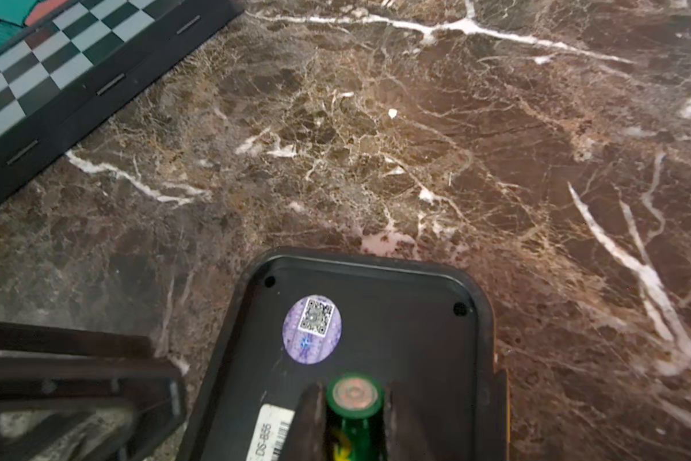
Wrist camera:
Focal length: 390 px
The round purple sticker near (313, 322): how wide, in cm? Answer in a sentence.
The round purple sticker near (313, 322) has a width of 2.3 centimeters.
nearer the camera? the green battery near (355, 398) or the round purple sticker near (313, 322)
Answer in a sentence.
Of the green battery near (355, 398) and the round purple sticker near (313, 322), the lower depth value goes to the green battery.
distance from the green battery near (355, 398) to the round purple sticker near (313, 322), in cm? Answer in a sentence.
Between the green battery near (355, 398) and the round purple sticker near (313, 322), the distance is 6.1 centimeters.
